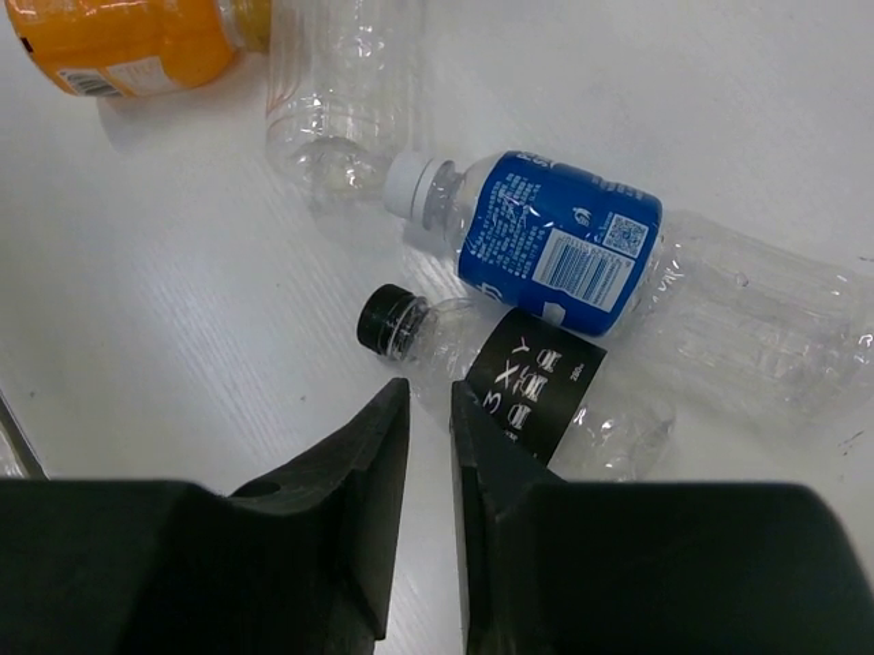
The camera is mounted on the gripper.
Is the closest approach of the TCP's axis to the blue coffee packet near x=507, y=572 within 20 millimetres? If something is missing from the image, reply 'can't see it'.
can't see it
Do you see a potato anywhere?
nope
Is a black-labelled bottle in the frame?
yep
